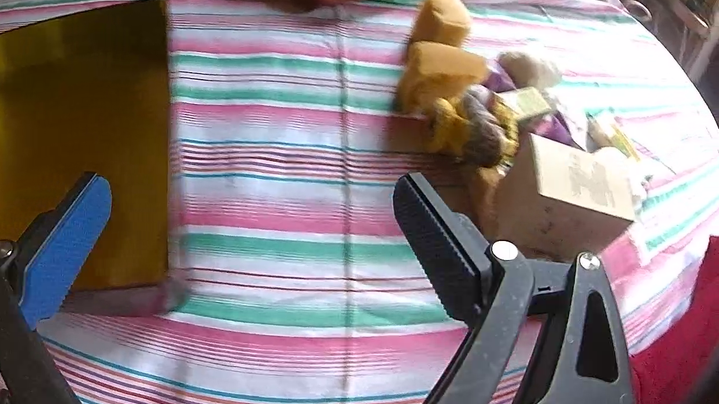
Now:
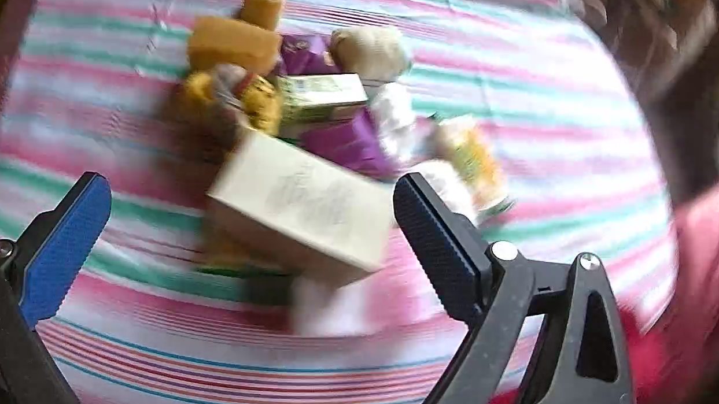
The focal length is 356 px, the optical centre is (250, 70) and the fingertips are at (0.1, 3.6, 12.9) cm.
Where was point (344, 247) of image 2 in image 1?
[618, 210]
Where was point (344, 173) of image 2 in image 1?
[593, 158]
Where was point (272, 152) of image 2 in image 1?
[552, 150]
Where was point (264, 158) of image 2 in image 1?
[550, 155]
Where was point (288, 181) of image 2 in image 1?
[572, 170]
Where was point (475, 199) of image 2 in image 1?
[635, 174]
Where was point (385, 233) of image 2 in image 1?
[630, 194]
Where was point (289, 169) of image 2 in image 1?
[567, 161]
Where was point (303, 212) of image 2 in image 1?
[590, 190]
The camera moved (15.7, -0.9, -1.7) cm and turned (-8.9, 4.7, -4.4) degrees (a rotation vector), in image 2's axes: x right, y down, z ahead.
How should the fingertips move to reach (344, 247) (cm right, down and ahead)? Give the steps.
In image 1: (618, 210)
Lens distortion: too large to triangulate
Estimated depth ≈ 16.0 cm
Right of the camera ≈ 4.7 cm
Down from the camera ≈ 9.0 cm
Offset = (right, down, depth) - fingertips = (4.7, 9.0, 16.0) - (0.1, 3.6, 12.9) = (4.6, 5.4, 3.1) cm
Is that point where the fingertips would close? no
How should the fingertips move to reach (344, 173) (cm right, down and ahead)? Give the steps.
In image 1: (593, 158)
Lens distortion: too large to triangulate
Estimated depth ≈ 18.9 cm
Right of the camera ≈ 5.3 cm
Down from the camera ≈ 5.8 cm
Offset = (right, down, depth) - fingertips = (5.3, 5.8, 18.9) - (0.1, 3.6, 12.9) = (5.2, 2.2, 6.0) cm
Is that point where the fingertips would close? no
